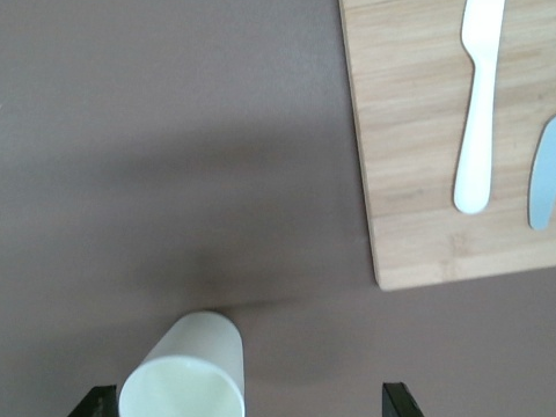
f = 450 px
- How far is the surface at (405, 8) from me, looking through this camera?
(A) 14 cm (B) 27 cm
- B
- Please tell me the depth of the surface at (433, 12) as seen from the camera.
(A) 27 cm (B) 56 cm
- A
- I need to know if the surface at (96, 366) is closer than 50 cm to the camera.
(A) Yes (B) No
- A
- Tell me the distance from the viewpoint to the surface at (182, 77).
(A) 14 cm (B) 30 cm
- B
